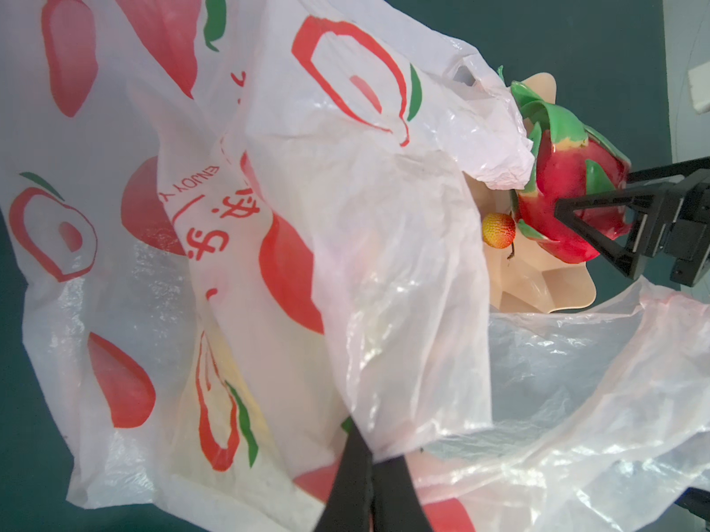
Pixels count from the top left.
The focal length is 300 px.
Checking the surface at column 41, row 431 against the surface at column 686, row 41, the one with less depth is the surface at column 41, row 431.
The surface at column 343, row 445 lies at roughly 0.08 m from the camera.
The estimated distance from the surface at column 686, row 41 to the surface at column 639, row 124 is 0.25 m.
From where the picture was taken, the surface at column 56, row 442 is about 0.20 m away.
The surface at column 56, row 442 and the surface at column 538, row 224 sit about 0.40 m from each other.
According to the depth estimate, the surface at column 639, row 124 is 0.50 m from the camera.
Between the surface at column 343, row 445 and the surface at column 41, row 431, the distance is 0.23 m.
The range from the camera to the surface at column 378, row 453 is 0.07 m.
